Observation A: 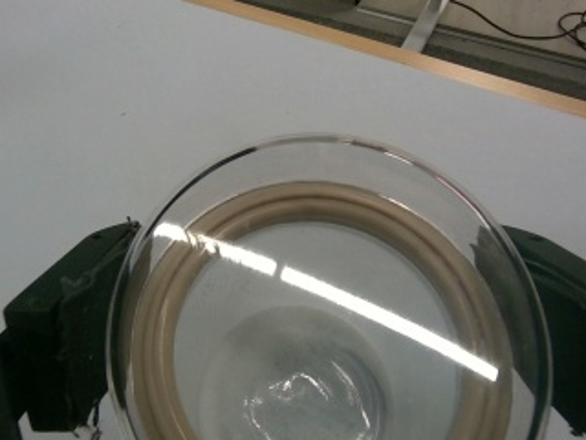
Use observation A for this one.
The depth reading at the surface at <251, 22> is 30.9 centimetres.
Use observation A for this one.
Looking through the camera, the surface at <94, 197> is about 21.2 centimetres away.
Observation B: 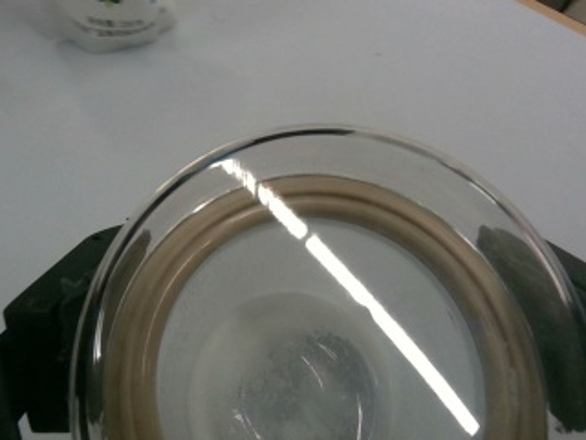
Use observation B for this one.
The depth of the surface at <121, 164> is 22.7 centimetres.
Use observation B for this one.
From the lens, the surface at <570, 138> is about 25.0 centimetres away.
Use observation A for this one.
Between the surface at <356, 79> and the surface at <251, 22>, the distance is 10.1 centimetres.
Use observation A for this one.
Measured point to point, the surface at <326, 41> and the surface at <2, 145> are 24.9 centimetres apart.
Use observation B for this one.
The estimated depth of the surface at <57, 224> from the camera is 20.6 centimetres.
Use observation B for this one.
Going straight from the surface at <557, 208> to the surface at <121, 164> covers 24.6 centimetres.
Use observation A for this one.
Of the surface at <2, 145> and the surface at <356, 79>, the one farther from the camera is the surface at <356, 79>.
